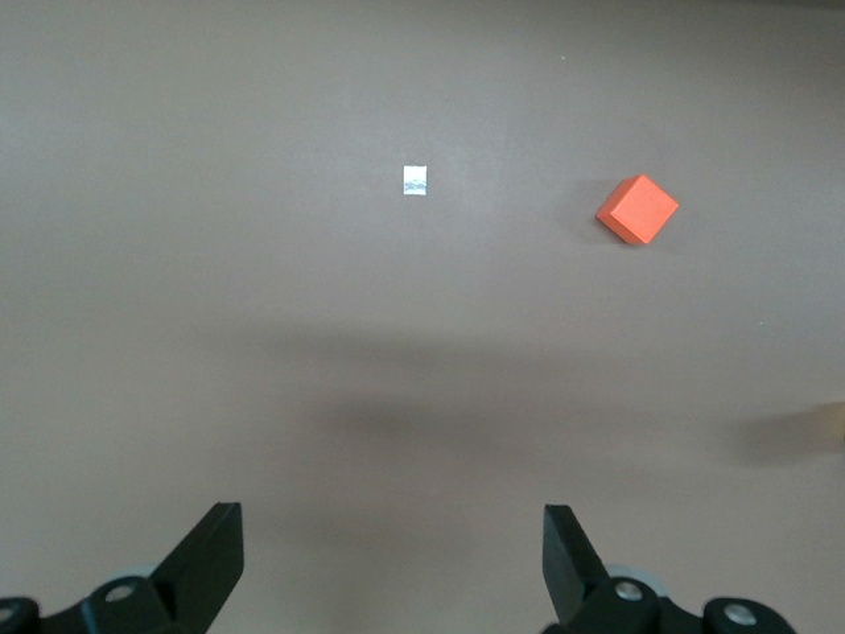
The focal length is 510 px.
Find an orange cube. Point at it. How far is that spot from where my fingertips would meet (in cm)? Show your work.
Where the fingertips would meet: at (394, 516), depth ≈ 16.4 cm
Orange cube: at (638, 208), depth ≈ 49.8 cm
Ahead = object depth − fingertip depth = 49.8 − 16.4 = 33.4 cm
Right of the fingertips ≈ 21.7 cm
Down from the fingertips ≈ -17.4 cm
Distance = √(ahead² + right² + down²) = √(33.4² + 21.7² + (-17.4)²) = 43.5 cm
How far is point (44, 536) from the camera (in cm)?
60.8
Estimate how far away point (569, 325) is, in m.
0.564
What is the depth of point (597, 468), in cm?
59.1
